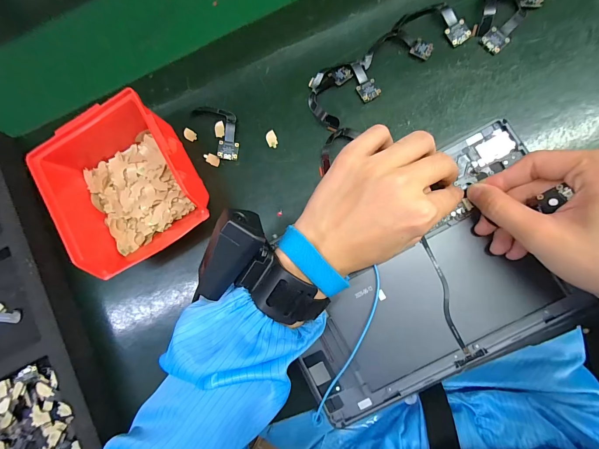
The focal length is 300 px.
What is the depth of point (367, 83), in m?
0.29
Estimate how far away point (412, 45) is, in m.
0.29
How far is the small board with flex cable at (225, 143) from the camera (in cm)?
31.2
